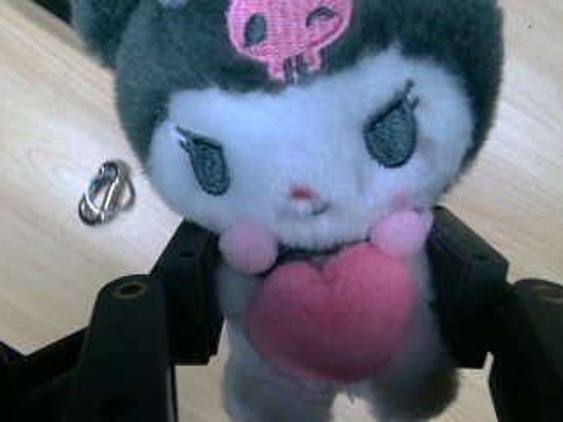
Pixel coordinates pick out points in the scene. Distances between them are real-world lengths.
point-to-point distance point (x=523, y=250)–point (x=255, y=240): 26 centimeters
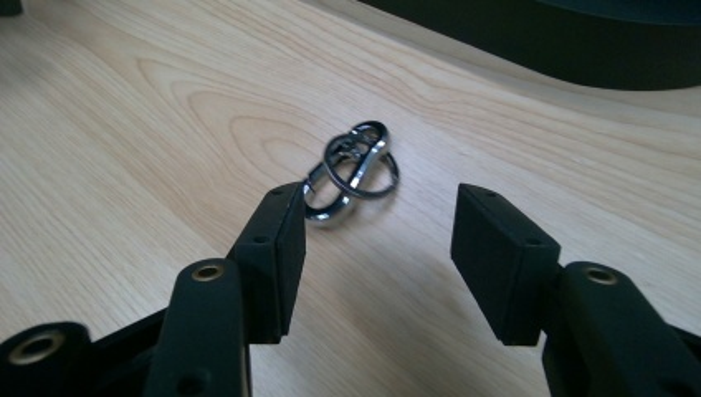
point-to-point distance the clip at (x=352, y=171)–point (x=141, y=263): 9 centimeters
